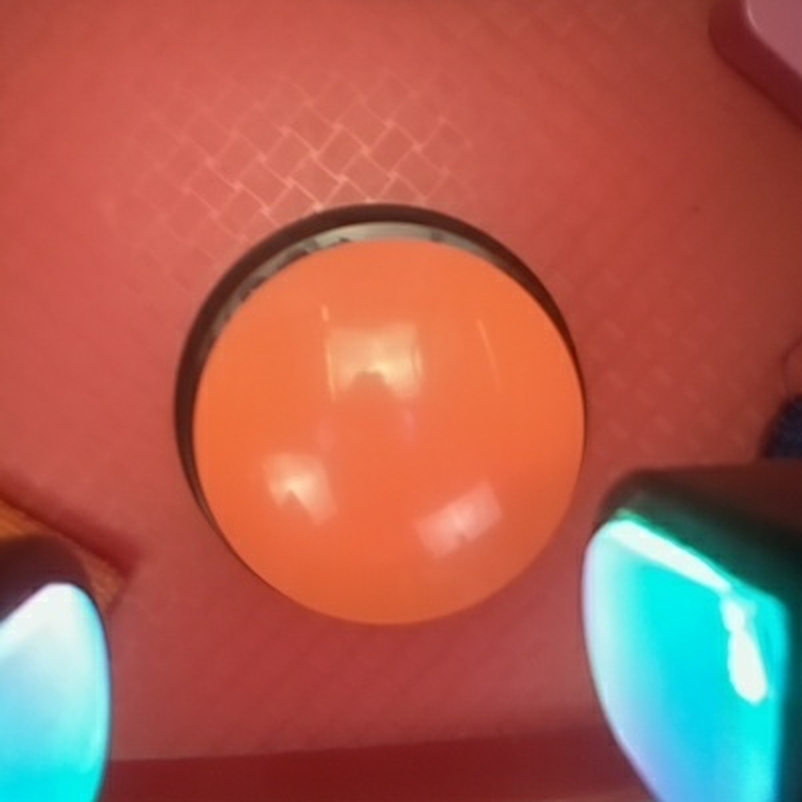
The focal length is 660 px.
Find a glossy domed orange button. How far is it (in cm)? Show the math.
Pixel: (387, 451)
Edges: (196, 386), (577, 470)
Span in pixels = √((577 - 196)² + (470 - 386)²) = 390 px
Physical span ≈ 7.1 cm
Distance from the camera = focal length · physical span / span in pixels = 660 · 7.1 / 390 = 12.0 cm
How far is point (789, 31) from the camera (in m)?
0.140
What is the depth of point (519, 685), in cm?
15.7
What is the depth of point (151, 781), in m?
0.152
